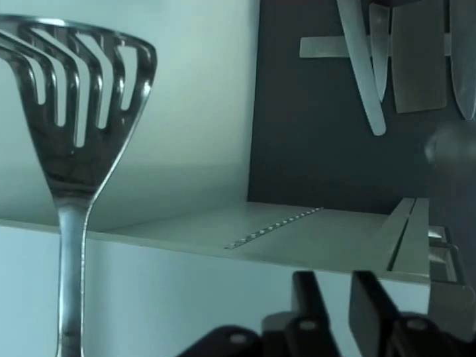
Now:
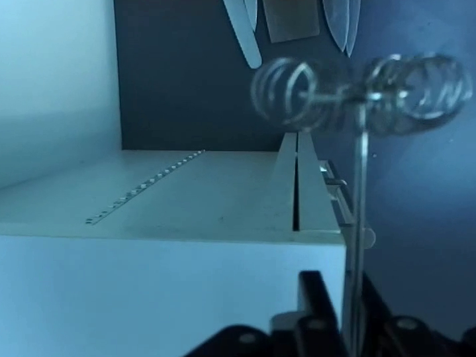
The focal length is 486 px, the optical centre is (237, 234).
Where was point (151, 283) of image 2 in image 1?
[260, 301]
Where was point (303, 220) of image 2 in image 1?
[397, 264]
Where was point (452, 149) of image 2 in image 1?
out of view
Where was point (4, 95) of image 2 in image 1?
[157, 148]
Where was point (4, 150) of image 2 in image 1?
[151, 192]
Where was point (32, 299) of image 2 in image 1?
[165, 303]
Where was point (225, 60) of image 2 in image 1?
[350, 128]
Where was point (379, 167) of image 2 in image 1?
out of view
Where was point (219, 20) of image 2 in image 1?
[348, 92]
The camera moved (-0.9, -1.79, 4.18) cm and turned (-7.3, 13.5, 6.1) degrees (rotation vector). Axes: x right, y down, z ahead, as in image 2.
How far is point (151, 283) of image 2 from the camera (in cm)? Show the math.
Same point in image 1: (260, 301)
Lens distortion: small
Corrected for the turn = (260, 301) rotated by (7.3, -13.5, -6.1) degrees = (149, 242)
Parallax in y = 242 - 283 = -41 px
Pixels from centre = 242 - 234 = 8 px
Depth = (focal length * move down - pixels from centre * move ahead) / parallax = (486 * (-1.79) - 8 * 4.18) / (-41) = (-869.94 - 33.44) / (-41) = -903.38 / (-41) = 22.0 cm
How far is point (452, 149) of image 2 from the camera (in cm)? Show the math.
Same point in image 1: out of view, so can't triangulate
Depth ~ 79.6 cm
